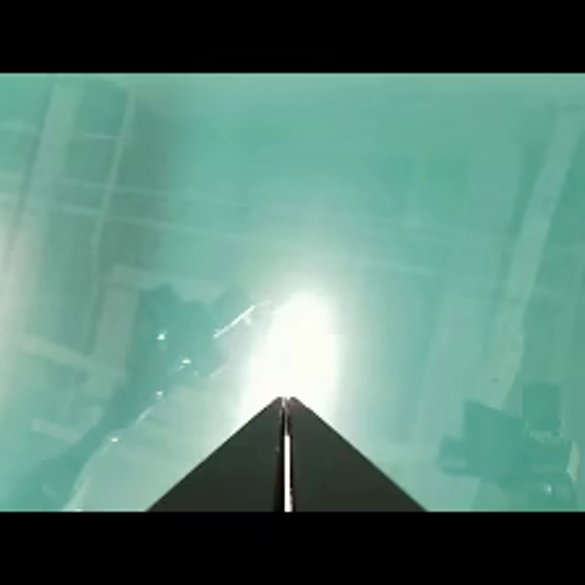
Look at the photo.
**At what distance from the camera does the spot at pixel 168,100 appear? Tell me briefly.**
Relative to the camera, the spot at pixel 168,100 sits at a depth of 44 centimeters.

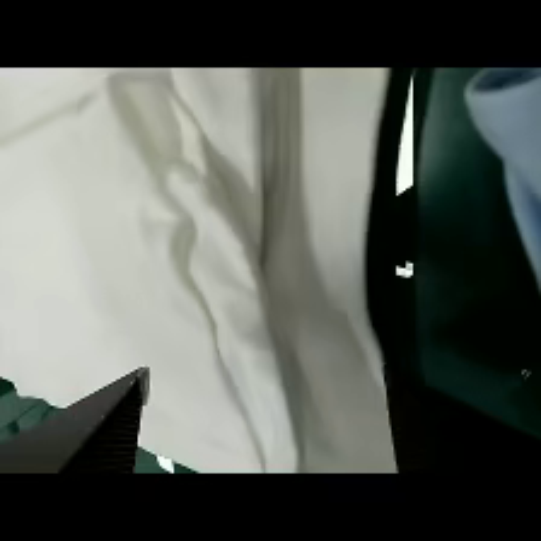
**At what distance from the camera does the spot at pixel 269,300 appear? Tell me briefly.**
Relative to the camera, the spot at pixel 269,300 sits at a depth of 20 centimeters.

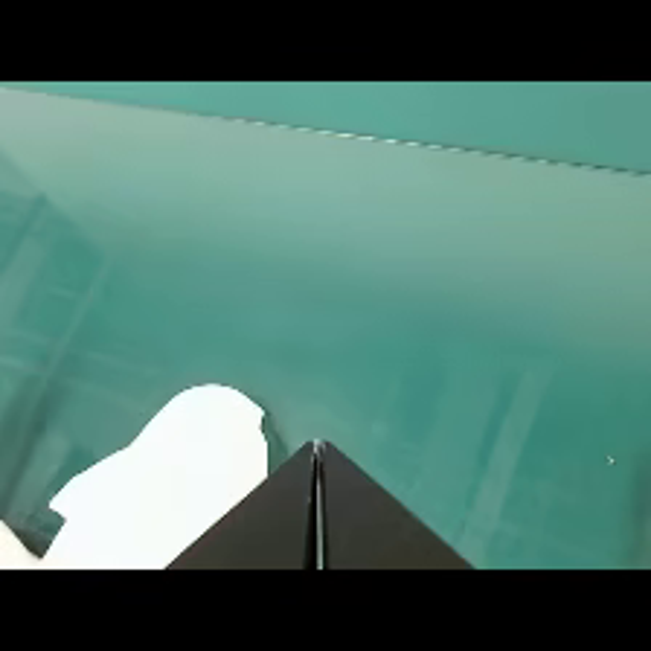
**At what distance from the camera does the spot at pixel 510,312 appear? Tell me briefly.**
Relative to the camera, the spot at pixel 510,312 sits at a depth of 53 centimeters.

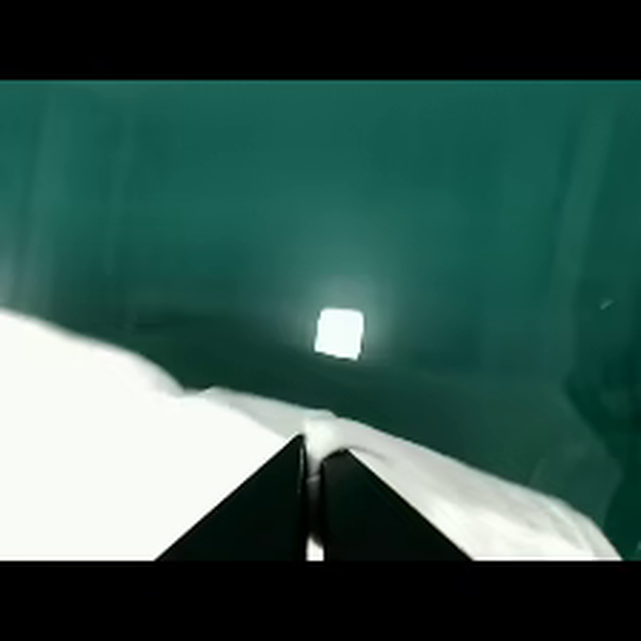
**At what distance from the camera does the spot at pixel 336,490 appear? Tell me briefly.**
Relative to the camera, the spot at pixel 336,490 sits at a depth of 13 centimeters.

